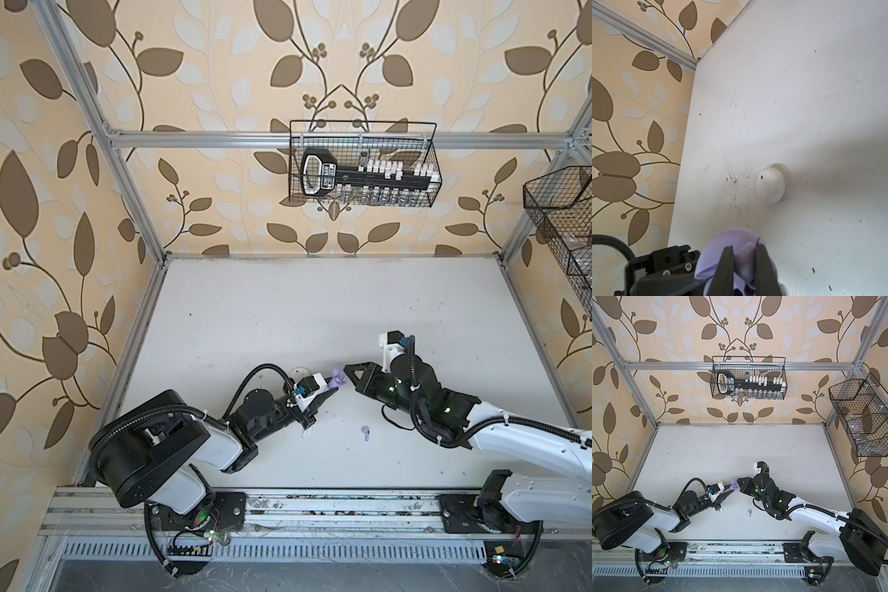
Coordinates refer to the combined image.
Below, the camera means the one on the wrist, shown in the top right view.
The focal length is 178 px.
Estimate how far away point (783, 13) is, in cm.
34.5
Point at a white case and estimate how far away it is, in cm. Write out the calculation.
Pixel: (770, 185)
Edges: (761, 198), (780, 172)
Apparent size = √((780 - 761)² + (198 - 172)²) = 32 px
True size ≈ 4.6 cm
Depth = focal length · true size / apparent size = 178 · 4.6 / 32 = 25.6 cm
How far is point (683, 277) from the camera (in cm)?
13.4
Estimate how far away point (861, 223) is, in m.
0.179
